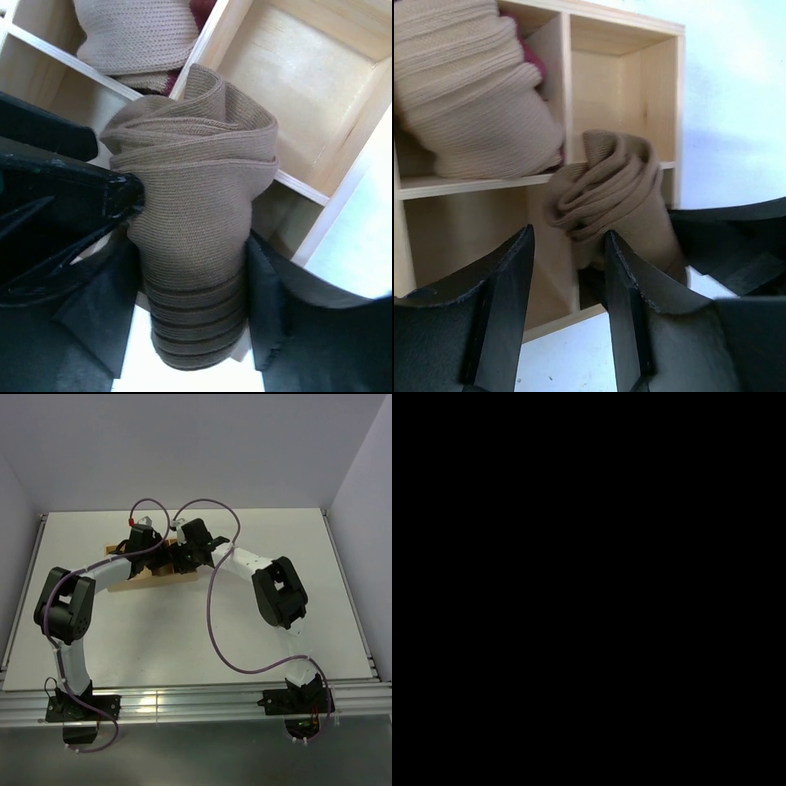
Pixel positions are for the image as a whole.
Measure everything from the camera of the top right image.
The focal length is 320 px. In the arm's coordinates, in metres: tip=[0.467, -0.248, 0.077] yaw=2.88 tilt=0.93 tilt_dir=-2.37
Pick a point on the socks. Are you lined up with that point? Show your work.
Socks: pixel (607, 192)
Spot straight below the gripper: (568, 236)
Offset right in the picture ≈ 0.008 m
Offset up in the picture ≈ 0.022 m
Picture right, in the arm's axes = (cos(yaw), sin(yaw)) = (cos(2.88), sin(2.88)) = (-0.966, 0.259)
Picture up, in the arm's axes = (-sin(yaw), cos(yaw)) = (-0.259, -0.966)
Move = offset right × picture right + offset up × picture up = 0.008 × (-0.966, 0.259) + 0.022 × (-0.259, -0.966) = (-0.013, -0.019) m
New position = tip + move = (0.467, -0.248) + (-0.013, -0.019) = (0.454, -0.267) m
Distance to move = √((-0.013)² + (-0.019)²) = 0.023 m
Lined up (within 0.02 m)? 0.023 ≥ 0.02, so no
